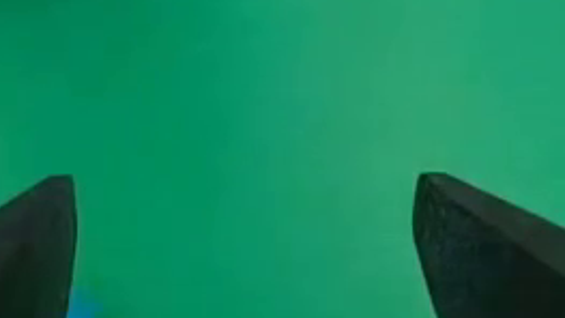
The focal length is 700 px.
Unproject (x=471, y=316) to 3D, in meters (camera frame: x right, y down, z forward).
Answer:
(0.024, 0.020, 0.096)

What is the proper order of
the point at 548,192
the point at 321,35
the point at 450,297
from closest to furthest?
the point at 450,297
the point at 548,192
the point at 321,35

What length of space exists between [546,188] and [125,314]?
0.152 m

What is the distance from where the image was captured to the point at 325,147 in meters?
0.266

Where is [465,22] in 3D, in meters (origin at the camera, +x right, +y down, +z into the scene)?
(0.069, -0.053, 0.276)

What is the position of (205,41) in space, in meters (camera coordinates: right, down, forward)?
(-0.033, -0.050, 0.290)

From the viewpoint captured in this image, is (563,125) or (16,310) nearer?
(16,310)

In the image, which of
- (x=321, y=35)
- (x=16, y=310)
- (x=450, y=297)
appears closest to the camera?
(x=16, y=310)

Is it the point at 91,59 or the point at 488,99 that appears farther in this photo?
the point at 91,59

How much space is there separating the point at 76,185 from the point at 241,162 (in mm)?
68

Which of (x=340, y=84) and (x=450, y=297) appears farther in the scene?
(x=340, y=84)

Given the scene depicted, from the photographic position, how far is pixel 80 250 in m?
0.264

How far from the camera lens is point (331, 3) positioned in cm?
28.7

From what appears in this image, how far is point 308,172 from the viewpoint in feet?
0.864

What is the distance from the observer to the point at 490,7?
0.276 m

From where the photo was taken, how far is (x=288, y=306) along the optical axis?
0.811 feet

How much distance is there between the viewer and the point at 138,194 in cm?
26.9

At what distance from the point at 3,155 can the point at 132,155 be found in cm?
5.9

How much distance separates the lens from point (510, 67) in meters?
0.266

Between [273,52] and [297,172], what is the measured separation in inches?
2.07

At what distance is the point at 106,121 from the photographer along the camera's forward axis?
11.12 inches

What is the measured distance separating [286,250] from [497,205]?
0.528ft
